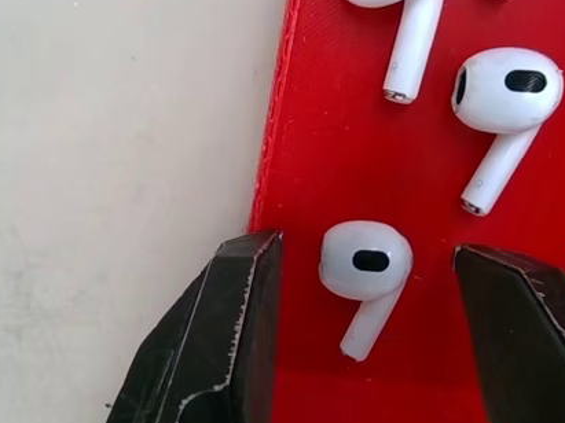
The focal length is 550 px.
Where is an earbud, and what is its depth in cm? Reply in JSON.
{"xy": [367, 257], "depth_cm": 9.7}
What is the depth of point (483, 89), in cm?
9.1
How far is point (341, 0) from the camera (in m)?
0.092
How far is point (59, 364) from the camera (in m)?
0.114
